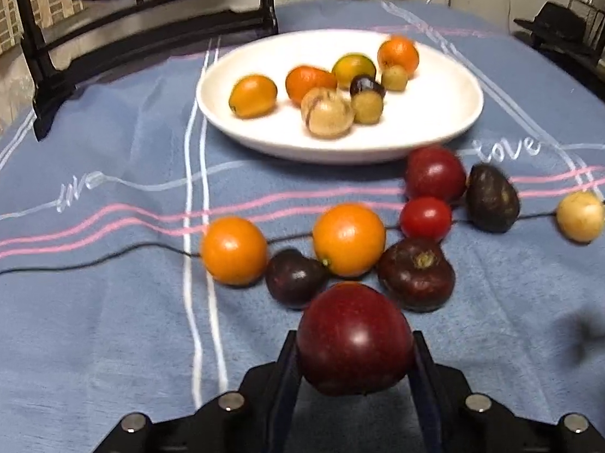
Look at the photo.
[request] If they were matching objects, which would take up fewer pixels in this wrist-camera shot, the small tomato at pixel 426,218 or the dark red plum at pixel 355,338?
[reply] the small tomato
[request] Would the yellow fruit at pixel 580,216 need a longer hook than the dark red plum at pixel 355,338 to pull it in to the camera?
[reply] yes
[request] Measuring in pixels up from the bottom edge of the photo, is the dark red plum at pixel 355,338 at a lesser height than the small tomato at pixel 426,218?
[reply] yes
[request] Taking horizontal pixel position as a number rising toward the right, does the yellow fruit at pixel 580,216 score higher than the dark red plum at pixel 355,338?
[reply] yes
[request] A tight bounding box around the dark red plum at pixel 355,338 must grow to also include the yellow fruit at pixel 580,216. Which side edge has to be pushed outward, the left or right one?
[reply] right
